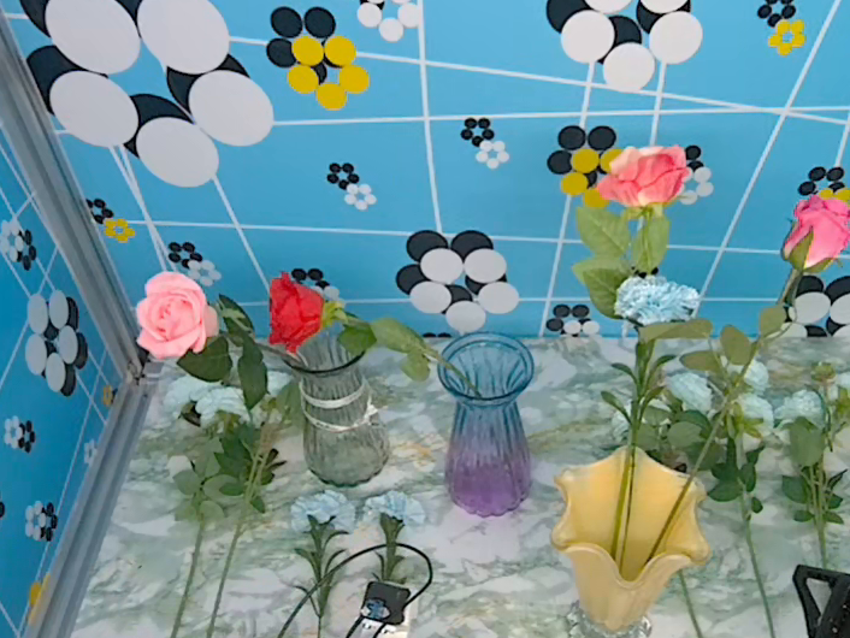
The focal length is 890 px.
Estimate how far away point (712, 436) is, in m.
1.111
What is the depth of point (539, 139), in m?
1.013
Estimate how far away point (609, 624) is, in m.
0.903
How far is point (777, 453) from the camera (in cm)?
112.0
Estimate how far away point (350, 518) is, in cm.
104.1
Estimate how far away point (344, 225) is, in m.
1.109
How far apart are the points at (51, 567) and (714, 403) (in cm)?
83.8
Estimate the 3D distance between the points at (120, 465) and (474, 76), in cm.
65.0
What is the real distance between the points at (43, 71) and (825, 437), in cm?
98.8
